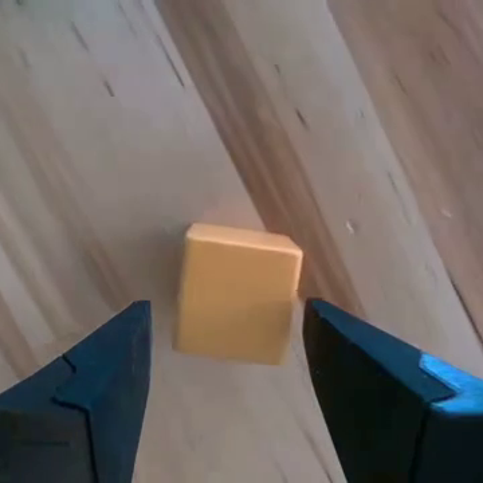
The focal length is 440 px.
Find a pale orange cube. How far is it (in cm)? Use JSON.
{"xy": [243, 262], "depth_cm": 10.8}
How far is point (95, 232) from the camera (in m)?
0.140
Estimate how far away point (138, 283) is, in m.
0.142
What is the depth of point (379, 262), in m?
0.135
